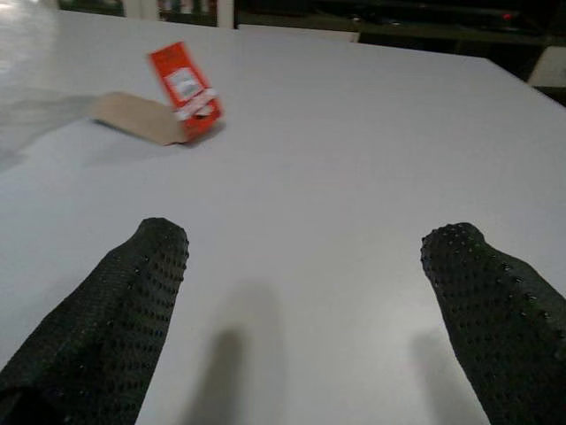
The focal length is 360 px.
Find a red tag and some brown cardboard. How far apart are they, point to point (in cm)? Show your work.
Red tag: pixel (191, 93), depth ≈ 25.5 cm
Brown cardboard: pixel (150, 119), depth ≈ 27.9 cm
Offset across the image ≈ 4.0 cm
Depth offset = 27.9 − 25.5 = 2.4 cm
Straight-line distance = √(offset across the image² + depth offset²) = √(4.0² + 2.4²) = 4.7 cm
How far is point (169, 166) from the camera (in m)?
0.23
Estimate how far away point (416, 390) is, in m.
0.13
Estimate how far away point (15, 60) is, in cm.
23.4
